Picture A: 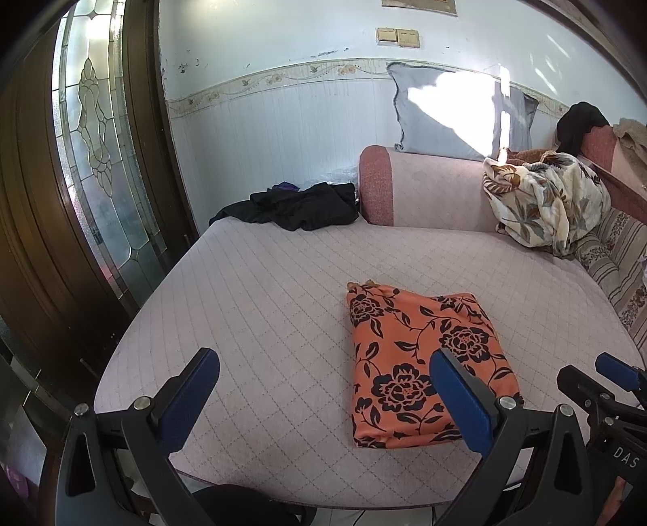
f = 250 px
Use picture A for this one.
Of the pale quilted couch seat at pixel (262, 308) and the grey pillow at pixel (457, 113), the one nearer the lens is the pale quilted couch seat.
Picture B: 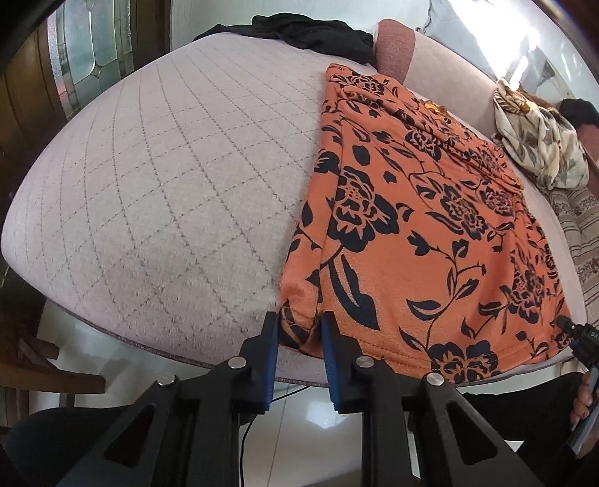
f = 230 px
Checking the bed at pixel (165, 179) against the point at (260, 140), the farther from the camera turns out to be the point at (260, 140).
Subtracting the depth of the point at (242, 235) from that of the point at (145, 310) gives -3.3 cm.
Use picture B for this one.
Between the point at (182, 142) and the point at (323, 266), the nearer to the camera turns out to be the point at (323, 266).
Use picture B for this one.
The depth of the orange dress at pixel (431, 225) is 17.2 cm.
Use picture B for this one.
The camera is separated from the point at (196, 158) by 16.7 cm.
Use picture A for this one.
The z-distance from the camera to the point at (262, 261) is 61.5 cm.
